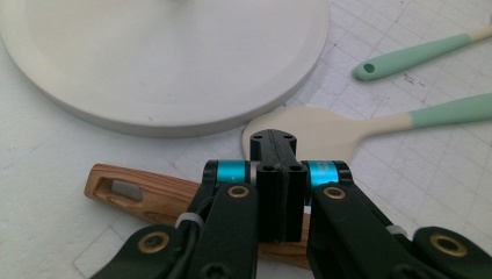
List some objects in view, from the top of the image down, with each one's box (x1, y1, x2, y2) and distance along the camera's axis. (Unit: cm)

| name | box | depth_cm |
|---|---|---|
| white round lid | [0, 0, 328, 137] | 14.0 |
| mint green handle utensil | [354, 26, 492, 80] | 17.3 |
| mint green handle utensil | [408, 93, 492, 128] | 16.3 |
| beige spoon | [243, 93, 492, 162] | 14.3 |
| brown wooden handle utensil | [85, 164, 310, 270] | 11.0 |

